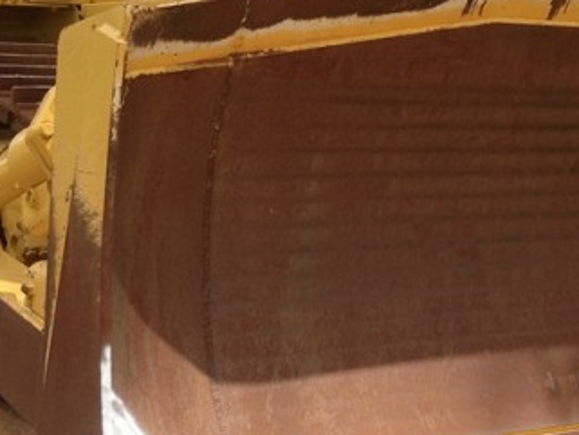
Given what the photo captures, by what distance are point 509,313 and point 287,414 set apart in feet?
2.36

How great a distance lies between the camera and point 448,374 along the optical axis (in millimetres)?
3352

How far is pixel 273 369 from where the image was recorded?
3.17 meters

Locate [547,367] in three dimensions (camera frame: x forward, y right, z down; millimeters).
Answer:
(3472, 692, 401)

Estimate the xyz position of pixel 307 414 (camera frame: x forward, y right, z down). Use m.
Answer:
(3.15, 0.05, 0.47)

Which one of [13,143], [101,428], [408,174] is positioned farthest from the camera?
[13,143]

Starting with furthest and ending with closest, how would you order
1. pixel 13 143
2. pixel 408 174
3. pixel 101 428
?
pixel 13 143
pixel 408 174
pixel 101 428

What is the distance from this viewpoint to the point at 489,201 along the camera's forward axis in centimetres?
346

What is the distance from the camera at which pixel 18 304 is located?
364cm

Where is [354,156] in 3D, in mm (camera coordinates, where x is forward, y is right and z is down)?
(3244, 163, -154)

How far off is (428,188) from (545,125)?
372 mm

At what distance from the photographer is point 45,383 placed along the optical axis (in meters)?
3.06

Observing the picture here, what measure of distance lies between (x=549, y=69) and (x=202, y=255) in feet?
3.34

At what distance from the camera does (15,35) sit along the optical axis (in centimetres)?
555

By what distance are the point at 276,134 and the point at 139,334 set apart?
58cm

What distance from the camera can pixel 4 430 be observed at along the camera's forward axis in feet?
15.1

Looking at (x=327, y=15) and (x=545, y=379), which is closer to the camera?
(x=327, y=15)

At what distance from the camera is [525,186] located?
3498 millimetres

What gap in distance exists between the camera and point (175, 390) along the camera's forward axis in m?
2.98

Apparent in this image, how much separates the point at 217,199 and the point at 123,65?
0.48 m

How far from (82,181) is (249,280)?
50 cm

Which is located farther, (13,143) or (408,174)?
(13,143)
